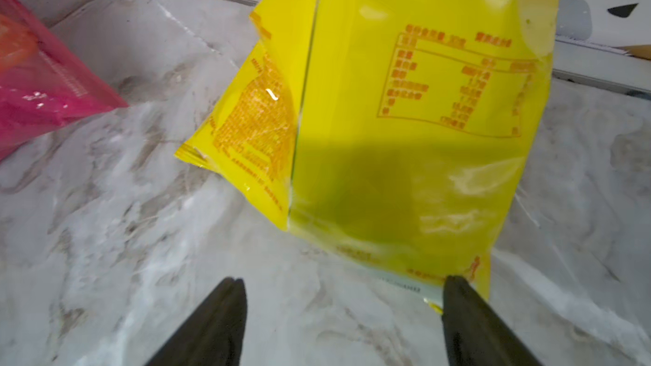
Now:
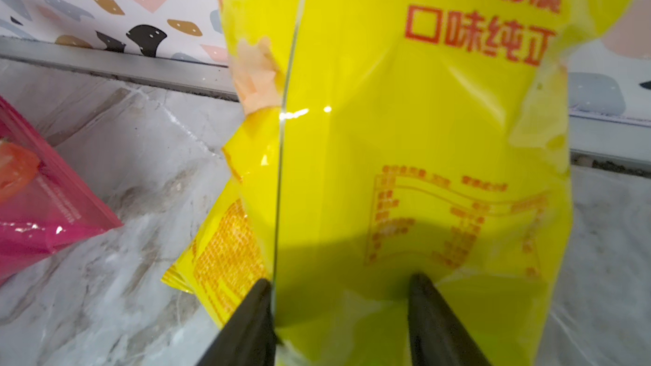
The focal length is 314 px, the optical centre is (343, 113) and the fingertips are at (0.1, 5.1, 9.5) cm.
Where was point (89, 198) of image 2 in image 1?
[91, 78]
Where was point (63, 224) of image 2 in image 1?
[70, 98]
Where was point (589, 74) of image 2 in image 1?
out of view
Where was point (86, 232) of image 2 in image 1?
[94, 108]
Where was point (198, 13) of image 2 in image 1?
out of view
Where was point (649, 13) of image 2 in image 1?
out of view
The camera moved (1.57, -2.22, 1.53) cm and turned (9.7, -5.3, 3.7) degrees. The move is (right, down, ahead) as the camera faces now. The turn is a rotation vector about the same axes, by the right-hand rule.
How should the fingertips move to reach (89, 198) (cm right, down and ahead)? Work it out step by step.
In image 1: (91, 78)
Lens distortion: small, but non-square pixels can throw off triangulation
Depth ≈ 17.2 cm
Right of the camera ≈ -14.0 cm
Down from the camera ≈ 4.4 cm
Offset = (right, down, depth) - fingertips = (-14.0, 4.4, 17.2) - (0.1, 5.1, 9.5) = (-14.1, -0.7, 7.7) cm
Between the fingers? no
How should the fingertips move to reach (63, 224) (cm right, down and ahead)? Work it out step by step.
In image 1: (70, 98)
Lens distortion: small, but non-square pixels can throw off triangulation
Depth ≈ 15.6 cm
Right of the camera ≈ -14.0 cm
Down from the camera ≈ 5.2 cm
Offset = (right, down, depth) - fingertips = (-14.0, 5.2, 15.6) - (0.1, 5.1, 9.5) = (-14.1, 0.1, 6.1) cm
Between the fingers? no
